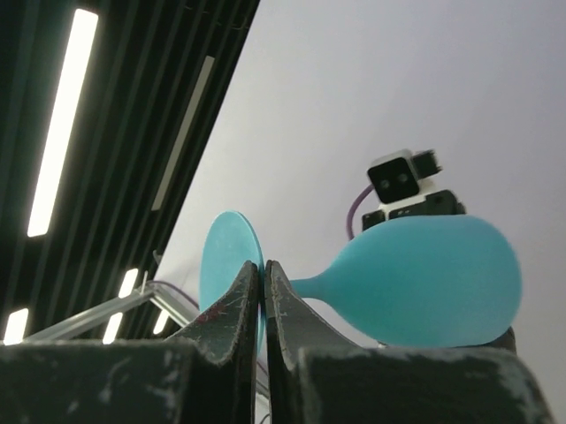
Find the real distance, not the image one, between point (480, 55) and point (181, 314).
Answer: 86.6 cm
How far away from the viewer does point (480, 55) sit?
Answer: 63.0 cm
Which is the closer of the two, point (109, 280) or point (546, 377)?
Answer: point (546, 377)
Which object has the greater depth, point (345, 57) or point (82, 226)?
Answer: point (82, 226)
